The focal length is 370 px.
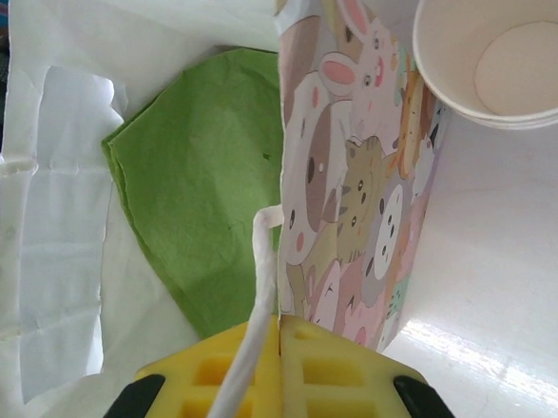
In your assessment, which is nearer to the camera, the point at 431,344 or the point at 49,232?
the point at 49,232

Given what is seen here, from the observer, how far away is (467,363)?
0.997ft

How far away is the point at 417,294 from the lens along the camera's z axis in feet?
1.057

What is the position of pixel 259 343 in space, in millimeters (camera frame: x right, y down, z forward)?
(-4, 27, 76)

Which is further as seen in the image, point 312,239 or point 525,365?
point 525,365

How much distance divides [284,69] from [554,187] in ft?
0.859

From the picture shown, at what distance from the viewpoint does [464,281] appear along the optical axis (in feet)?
0.988

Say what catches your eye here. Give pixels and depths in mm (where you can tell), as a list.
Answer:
- green napkin [211,183]
- lidless white cup [514,59]: 255 mm

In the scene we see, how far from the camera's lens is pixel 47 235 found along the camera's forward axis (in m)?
0.222

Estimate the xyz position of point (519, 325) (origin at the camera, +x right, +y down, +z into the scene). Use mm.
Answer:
(181, 87, 282)

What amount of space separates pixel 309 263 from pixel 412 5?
286 millimetres

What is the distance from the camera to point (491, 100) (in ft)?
0.871

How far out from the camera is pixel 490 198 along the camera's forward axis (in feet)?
0.940

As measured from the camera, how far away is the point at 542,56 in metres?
0.245

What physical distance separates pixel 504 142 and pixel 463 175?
0.036 m

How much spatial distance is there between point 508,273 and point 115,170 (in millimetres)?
295

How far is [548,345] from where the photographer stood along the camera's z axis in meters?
0.272

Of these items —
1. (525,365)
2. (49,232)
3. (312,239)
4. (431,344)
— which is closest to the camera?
(312,239)
